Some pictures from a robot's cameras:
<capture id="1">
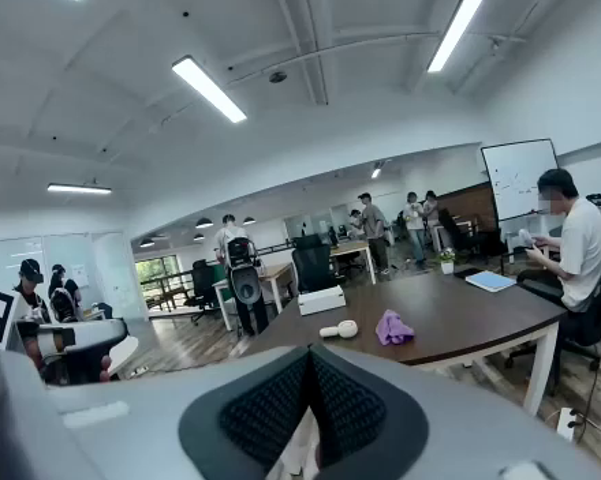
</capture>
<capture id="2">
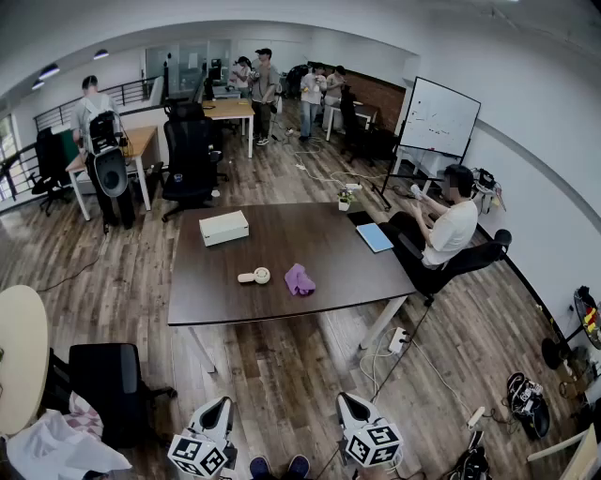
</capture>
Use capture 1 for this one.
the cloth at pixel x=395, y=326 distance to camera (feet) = 2.1
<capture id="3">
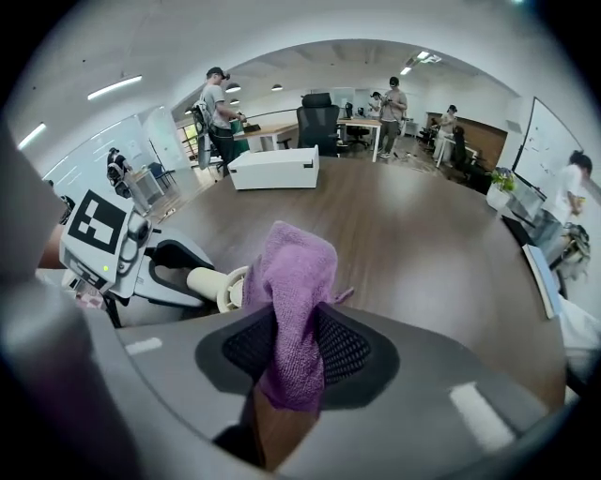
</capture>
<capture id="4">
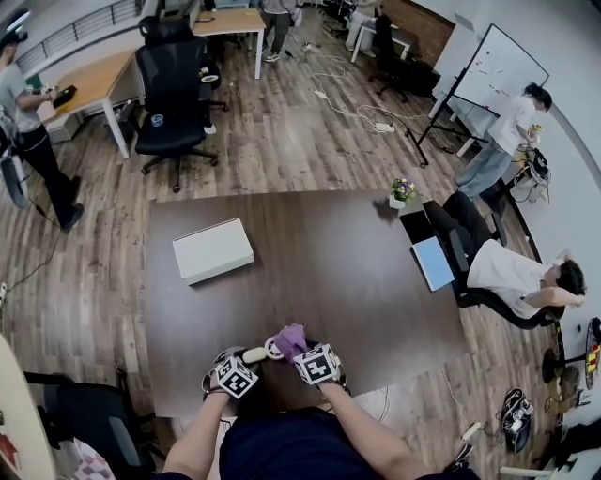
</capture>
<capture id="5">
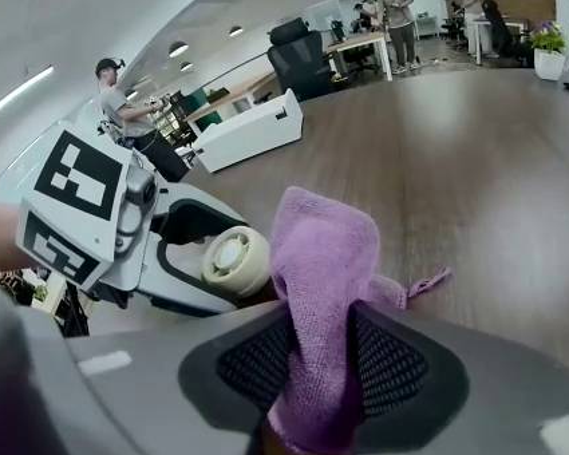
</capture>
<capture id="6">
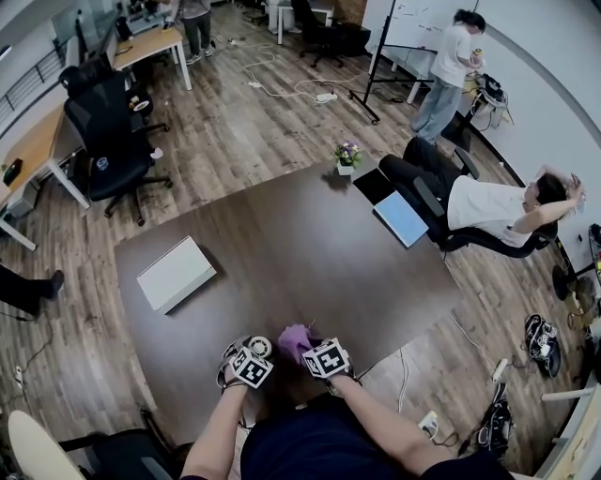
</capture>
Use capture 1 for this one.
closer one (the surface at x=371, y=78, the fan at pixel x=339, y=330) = fan at pixel x=339, y=330
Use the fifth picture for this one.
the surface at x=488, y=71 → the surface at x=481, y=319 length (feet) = 2.1
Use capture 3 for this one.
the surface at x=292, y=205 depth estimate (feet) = 1.1
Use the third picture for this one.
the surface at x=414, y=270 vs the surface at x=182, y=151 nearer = surface at x=414, y=270
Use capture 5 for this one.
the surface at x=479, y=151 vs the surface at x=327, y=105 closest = surface at x=479, y=151
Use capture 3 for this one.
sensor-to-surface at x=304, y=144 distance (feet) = 5.2
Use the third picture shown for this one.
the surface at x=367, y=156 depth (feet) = 8.8
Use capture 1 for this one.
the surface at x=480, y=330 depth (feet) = 1.6
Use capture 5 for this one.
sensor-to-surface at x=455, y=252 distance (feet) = 0.4
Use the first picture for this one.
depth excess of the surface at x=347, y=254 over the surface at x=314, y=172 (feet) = 4.6
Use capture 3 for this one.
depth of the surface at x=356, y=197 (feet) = 1.1
